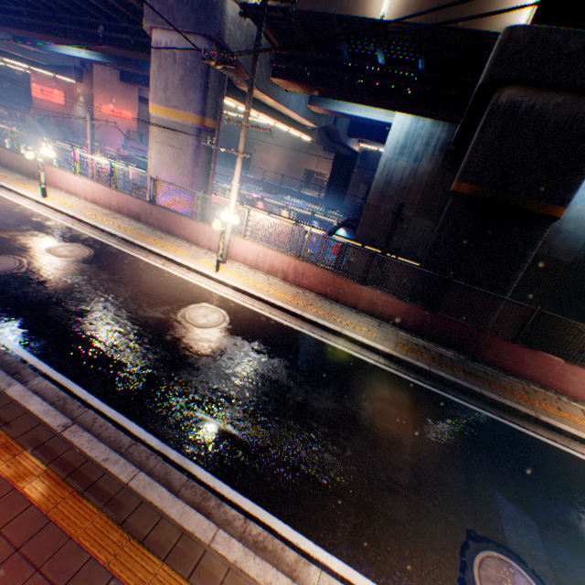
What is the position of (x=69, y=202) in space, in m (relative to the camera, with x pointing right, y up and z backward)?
(-10.74, 4.35, -14.12)

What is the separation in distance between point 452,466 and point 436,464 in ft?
1.13

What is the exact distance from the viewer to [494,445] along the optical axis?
6660 millimetres

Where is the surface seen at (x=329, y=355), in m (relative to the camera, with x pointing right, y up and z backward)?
(1.05, -1.77, -8.28)

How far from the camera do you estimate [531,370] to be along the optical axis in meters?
9.16

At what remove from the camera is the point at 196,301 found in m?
9.16

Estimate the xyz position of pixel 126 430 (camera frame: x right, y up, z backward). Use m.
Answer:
(-2.76, -2.31, -4.87)

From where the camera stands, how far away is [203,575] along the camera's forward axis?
335 centimetres

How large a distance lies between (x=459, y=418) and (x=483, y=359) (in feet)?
11.1

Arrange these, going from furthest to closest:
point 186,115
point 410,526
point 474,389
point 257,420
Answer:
point 186,115, point 474,389, point 257,420, point 410,526

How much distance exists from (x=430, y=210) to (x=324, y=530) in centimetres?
1892

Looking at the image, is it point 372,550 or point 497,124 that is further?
point 497,124

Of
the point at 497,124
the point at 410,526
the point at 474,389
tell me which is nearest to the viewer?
the point at 410,526

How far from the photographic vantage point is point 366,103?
49.4ft

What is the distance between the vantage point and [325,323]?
948 centimetres

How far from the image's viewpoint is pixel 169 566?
3348mm

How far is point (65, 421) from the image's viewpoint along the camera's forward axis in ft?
14.9

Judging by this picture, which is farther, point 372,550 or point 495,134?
point 495,134

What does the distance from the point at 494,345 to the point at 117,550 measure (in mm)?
10459

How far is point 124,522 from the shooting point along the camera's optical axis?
3.61 metres

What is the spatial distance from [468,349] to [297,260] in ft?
21.8

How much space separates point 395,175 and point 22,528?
21.1 metres

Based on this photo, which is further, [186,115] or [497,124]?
[186,115]
